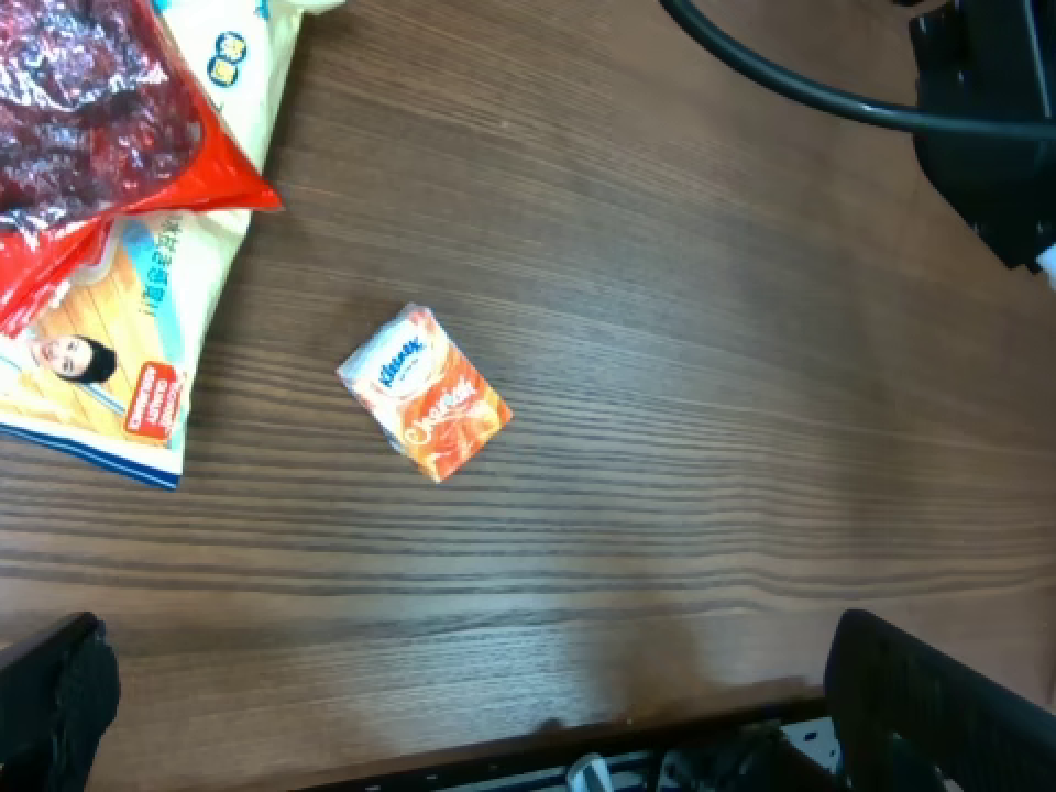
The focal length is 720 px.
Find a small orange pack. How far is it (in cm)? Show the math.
Pixel: (410, 375)
Edges: (377, 336), (473, 453)
Size in pixels = √((473 − 377)² + (453 − 336)²) = 151 px
True size ≈ 7.3 cm
Distance = focal length × true size / size in pixels = 720 × 7.3 / 151 = 34.8 cm
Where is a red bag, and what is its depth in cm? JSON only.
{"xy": [34, 100], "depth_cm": 22.2}
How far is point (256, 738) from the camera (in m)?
0.357
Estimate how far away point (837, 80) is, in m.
0.455
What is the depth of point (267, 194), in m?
0.264
